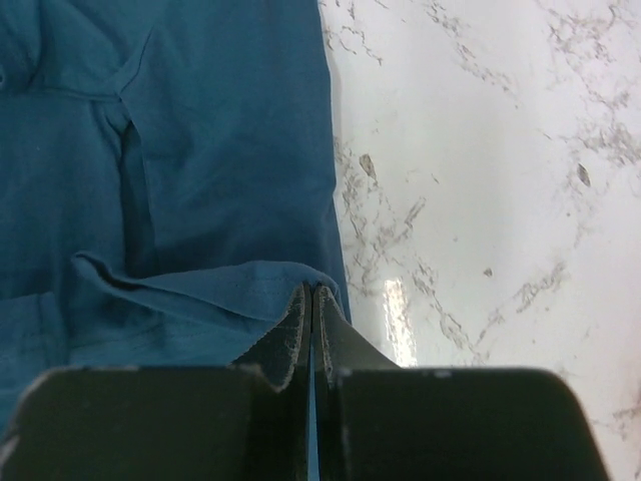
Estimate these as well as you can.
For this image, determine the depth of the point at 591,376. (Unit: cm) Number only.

23

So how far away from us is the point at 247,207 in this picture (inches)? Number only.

9

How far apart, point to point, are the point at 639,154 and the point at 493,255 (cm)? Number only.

11

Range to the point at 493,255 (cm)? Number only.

23

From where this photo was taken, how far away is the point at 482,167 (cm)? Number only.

23

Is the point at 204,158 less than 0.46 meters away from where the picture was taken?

Yes.

